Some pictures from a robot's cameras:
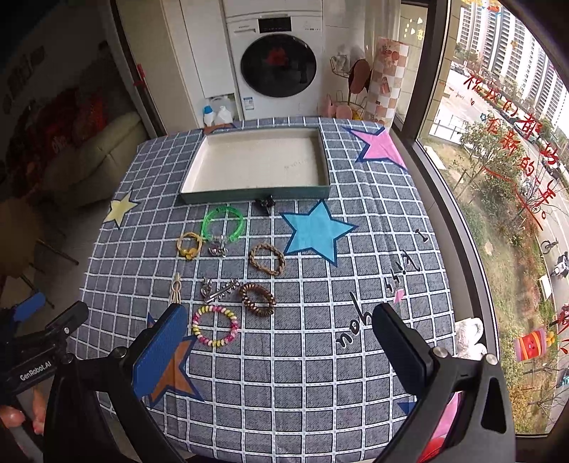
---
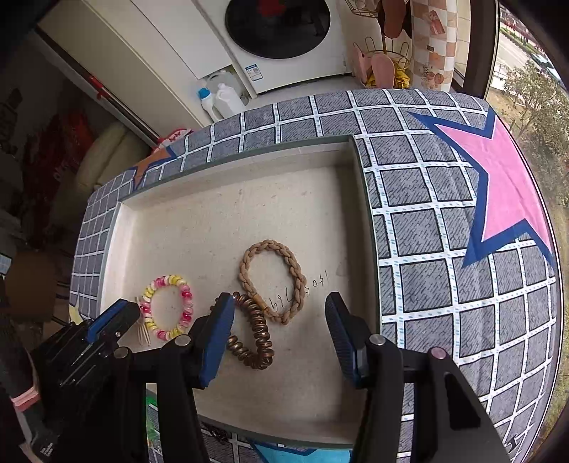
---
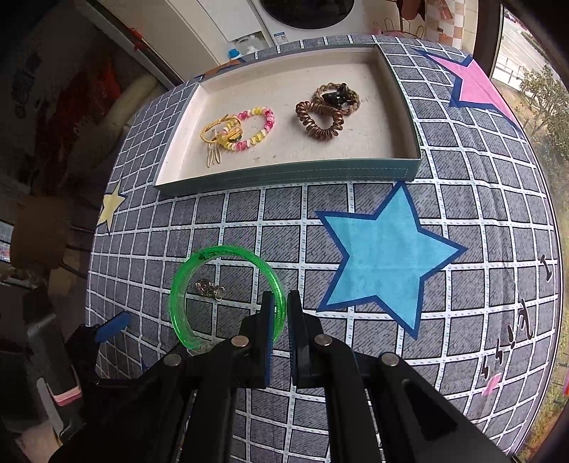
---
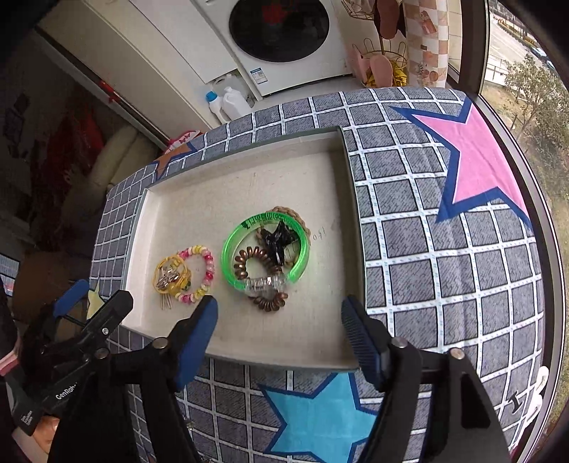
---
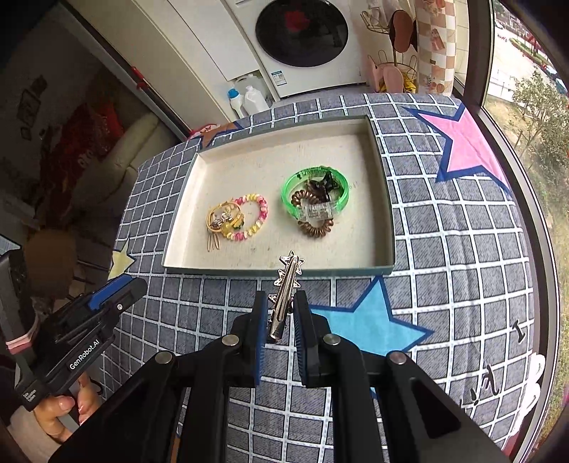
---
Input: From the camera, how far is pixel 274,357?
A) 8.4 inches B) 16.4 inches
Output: A
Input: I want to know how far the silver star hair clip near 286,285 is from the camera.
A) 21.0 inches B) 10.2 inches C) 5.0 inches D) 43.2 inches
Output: C
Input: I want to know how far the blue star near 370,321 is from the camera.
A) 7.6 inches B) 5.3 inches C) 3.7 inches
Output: A
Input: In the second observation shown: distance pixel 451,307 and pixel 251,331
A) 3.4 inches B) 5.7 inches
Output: B
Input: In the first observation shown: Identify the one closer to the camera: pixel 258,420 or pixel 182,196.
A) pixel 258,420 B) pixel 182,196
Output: A
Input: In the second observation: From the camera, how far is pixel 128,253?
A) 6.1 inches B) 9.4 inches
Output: B
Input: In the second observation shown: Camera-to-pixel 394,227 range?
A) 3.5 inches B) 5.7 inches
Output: B
